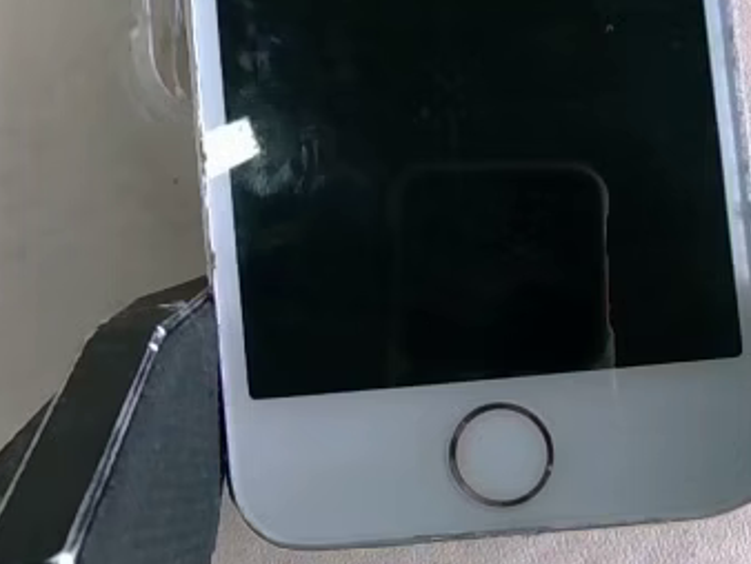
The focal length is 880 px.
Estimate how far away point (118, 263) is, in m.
0.107
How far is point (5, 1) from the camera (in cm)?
11.0
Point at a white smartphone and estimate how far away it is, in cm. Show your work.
Location: (489, 278)
Opposite edges: (200, 129), (736, 81)
Apparent size = sqrt((736 - 200)^2 + (129 - 81)^2) = 538 px
Physical size: about 5.5 cm
Distance from the camera = focal length * physical size / apparent size = 880 * 5.5 / 538 = 9.0 cm
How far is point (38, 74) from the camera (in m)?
0.109
